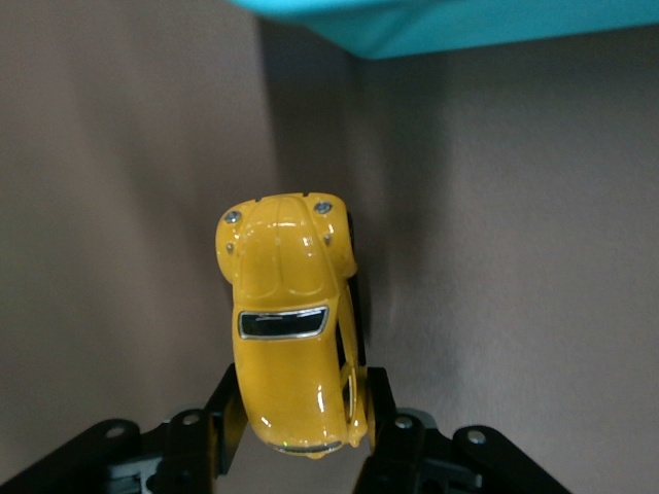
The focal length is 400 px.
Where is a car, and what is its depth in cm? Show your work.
Position in the image: (290, 329)
Opposite edges: (276, 196), (318, 457)
Size in pixels = sqrt((318 - 276)^2 + (457 - 196)^2) = 264 px
Actual size ≈ 8.9 cm
Distance = focal length * actual size / size in pixels = 400 * 8.9 / 264 = 13.5 cm
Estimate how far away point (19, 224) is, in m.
0.18
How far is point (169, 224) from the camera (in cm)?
17.1
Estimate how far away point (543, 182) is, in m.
0.15
